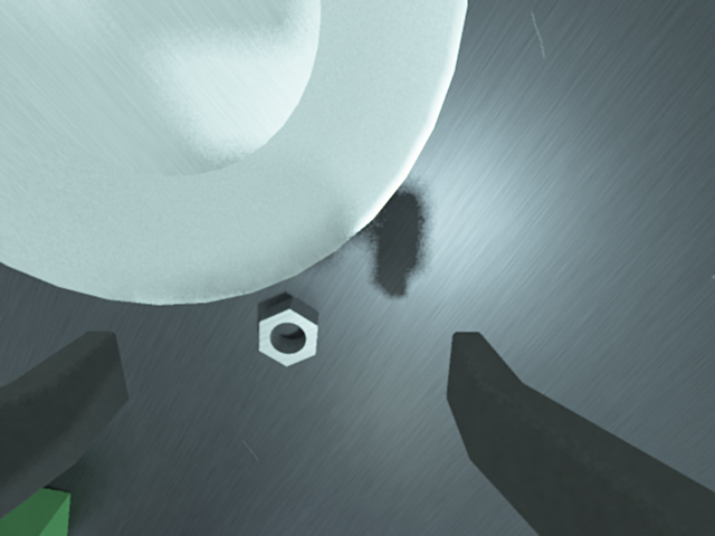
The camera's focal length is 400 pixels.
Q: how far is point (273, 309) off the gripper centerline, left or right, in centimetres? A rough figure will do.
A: Left 1 cm
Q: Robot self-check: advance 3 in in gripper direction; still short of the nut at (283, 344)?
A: No
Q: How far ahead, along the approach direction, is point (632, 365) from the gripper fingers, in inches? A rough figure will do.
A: 2 in
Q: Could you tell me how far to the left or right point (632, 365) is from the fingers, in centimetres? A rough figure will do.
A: Right 13 cm
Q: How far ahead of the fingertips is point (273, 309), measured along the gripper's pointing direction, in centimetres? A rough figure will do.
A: 4 cm
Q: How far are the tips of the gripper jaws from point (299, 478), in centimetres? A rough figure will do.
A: 10 cm
